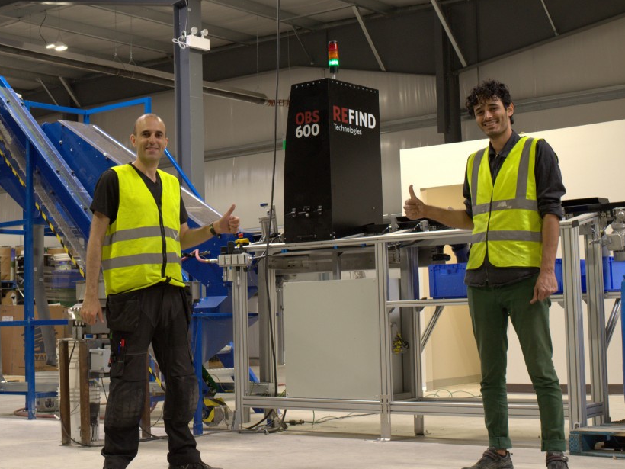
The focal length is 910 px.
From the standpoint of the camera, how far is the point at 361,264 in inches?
242

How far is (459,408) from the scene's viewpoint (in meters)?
5.42

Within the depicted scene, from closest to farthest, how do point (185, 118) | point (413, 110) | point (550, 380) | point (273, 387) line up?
point (550, 380), point (273, 387), point (185, 118), point (413, 110)

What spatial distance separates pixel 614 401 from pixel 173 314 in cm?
523

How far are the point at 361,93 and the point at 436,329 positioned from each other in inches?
168

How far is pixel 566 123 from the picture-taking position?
13.9 m

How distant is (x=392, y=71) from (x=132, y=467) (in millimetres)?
11808

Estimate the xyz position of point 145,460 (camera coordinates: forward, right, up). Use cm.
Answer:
(499, -92, -125)

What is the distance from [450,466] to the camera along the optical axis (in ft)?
15.1

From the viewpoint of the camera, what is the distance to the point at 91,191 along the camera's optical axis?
24.9 feet

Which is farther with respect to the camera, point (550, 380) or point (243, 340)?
point (243, 340)

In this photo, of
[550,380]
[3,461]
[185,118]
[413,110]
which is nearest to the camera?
[550,380]

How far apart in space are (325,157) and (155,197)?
180 cm

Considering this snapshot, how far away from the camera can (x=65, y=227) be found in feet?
24.1

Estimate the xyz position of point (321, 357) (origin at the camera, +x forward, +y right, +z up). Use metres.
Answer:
(5.98, 0.06, -0.81)

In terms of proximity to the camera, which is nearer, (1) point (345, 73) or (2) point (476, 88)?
(2) point (476, 88)

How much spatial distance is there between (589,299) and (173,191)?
2551mm

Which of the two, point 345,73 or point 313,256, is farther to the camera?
point 345,73

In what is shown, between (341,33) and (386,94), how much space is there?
1.39m

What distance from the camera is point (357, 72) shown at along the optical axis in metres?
16.1

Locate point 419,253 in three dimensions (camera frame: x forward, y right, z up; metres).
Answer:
(6.33, 0.75, -0.13)

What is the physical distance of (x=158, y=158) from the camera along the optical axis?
444 cm

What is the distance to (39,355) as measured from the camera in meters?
11.1
